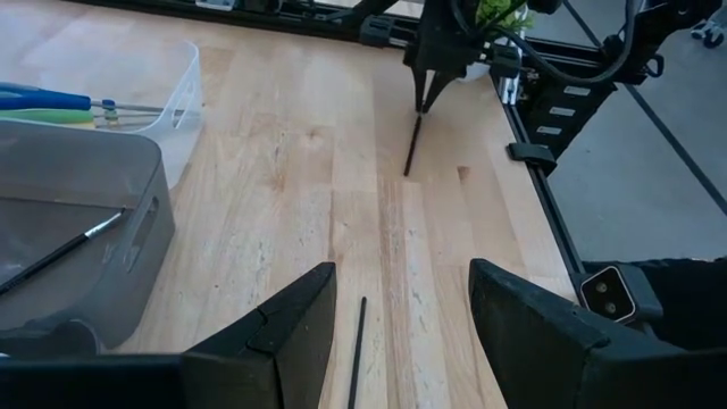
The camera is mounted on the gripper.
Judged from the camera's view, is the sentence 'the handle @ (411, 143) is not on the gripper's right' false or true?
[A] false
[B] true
A
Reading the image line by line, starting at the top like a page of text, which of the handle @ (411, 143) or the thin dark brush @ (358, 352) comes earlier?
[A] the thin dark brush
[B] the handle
B
